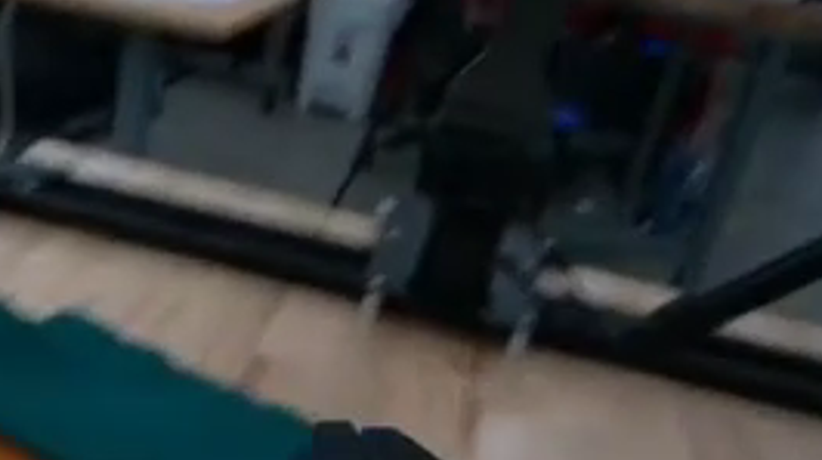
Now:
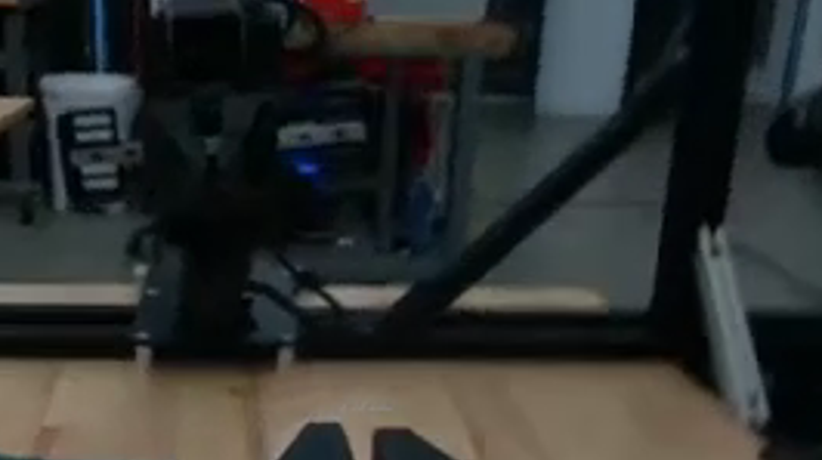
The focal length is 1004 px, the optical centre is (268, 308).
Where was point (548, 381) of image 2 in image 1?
[803, 438]
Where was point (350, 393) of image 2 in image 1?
[574, 396]
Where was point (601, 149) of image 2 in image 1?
out of view
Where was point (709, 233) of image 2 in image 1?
out of view
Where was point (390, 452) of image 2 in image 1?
on the gripper
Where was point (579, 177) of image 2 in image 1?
out of view
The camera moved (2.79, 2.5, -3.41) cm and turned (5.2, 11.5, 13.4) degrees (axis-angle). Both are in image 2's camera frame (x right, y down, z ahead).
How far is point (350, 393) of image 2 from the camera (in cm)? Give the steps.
Same point in image 1: (574, 396)
Lens distortion: small
Without the rotation = (574, 396) rotated by (-5.2, -11.5, -13.4) degrees = (389, 434)
Parallax in y = 434 − 393 = 41 px
Pixels from centre = 434 − 308 = 126 px
Depth = (focal length × move down − pixels from centre × move ahead) / parallax = (1004 × 2.5 − 126 × (-3.41)) / 41 = (2510 − (-429.66)) / 41 = 2939.66 / 41 = 71.7 cm
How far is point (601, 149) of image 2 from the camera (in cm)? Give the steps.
Same point in image 1: out of view, so can't triangulate
Estimated depth ≈ 73.9 cm
